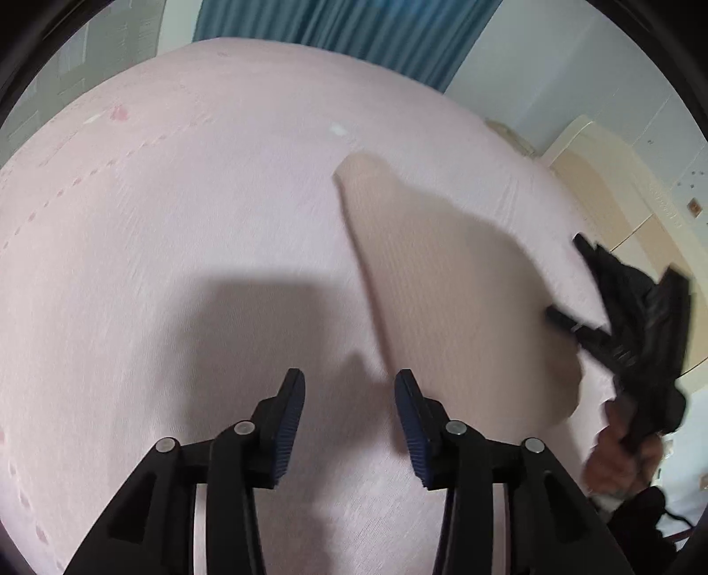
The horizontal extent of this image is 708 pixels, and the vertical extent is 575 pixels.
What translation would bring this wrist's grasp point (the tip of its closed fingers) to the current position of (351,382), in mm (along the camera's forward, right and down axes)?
(41, 1, 14)

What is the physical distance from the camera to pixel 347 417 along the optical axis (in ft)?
0.521

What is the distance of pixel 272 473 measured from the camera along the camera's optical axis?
64mm

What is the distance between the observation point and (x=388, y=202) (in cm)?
22.0

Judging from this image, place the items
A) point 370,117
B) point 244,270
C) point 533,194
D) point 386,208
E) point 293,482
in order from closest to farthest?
1. point 293,482
2. point 244,270
3. point 386,208
4. point 370,117
5. point 533,194

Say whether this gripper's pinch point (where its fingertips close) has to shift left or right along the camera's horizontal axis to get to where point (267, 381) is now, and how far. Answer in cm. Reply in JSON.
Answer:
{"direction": "left", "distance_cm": 4.9}

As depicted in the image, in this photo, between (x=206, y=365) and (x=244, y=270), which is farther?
(x=244, y=270)

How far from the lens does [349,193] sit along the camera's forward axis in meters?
0.236

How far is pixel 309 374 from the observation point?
0.540 feet

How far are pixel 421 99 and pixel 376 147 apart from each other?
25.91 inches

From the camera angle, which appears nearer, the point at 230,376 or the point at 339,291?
the point at 230,376

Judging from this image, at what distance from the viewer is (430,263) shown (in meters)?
0.191

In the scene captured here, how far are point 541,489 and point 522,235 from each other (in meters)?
0.485

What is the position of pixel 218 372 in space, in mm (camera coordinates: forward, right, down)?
(144, -78, 39)

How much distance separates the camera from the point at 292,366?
0.535 feet

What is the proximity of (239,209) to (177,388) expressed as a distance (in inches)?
6.00

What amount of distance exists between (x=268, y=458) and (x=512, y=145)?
1518 millimetres

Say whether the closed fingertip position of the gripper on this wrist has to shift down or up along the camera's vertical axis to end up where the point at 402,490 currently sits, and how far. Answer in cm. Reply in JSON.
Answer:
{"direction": "down", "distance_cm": 8.3}

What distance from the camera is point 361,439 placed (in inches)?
6.08

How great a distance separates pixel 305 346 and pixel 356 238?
3.99 inches

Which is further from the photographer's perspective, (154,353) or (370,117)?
(370,117)

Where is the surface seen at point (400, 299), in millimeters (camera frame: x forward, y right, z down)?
(180, 34, -5)

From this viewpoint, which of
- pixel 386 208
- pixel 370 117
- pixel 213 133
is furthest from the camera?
pixel 370 117

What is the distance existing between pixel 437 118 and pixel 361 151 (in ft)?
1.719

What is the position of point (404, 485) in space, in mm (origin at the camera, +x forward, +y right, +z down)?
(145, 35, 115)

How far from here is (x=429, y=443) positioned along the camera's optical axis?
0.071 metres

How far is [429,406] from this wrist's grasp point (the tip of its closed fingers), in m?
0.050
